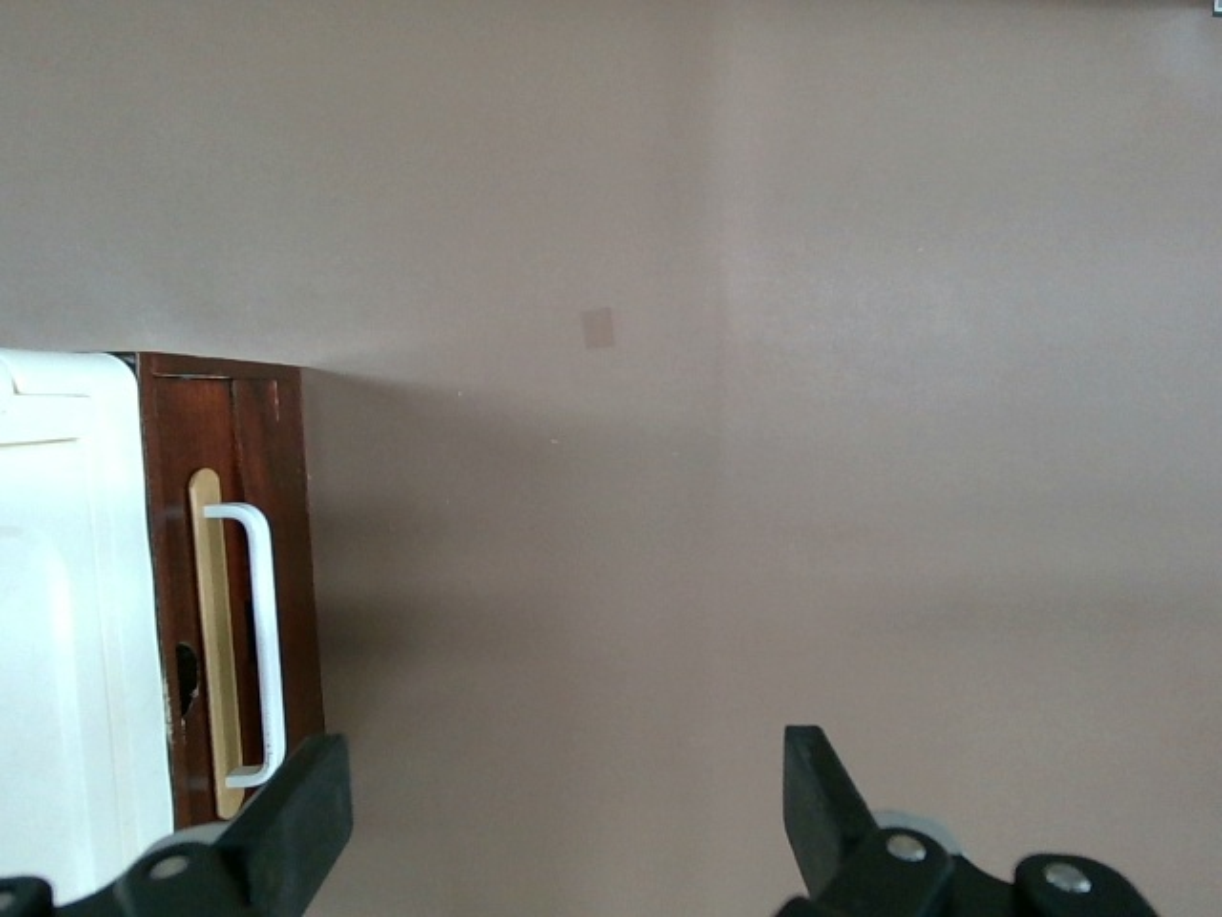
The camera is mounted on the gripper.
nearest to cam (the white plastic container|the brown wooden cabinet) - The white plastic container.
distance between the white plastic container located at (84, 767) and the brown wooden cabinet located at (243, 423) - 22 centimeters.
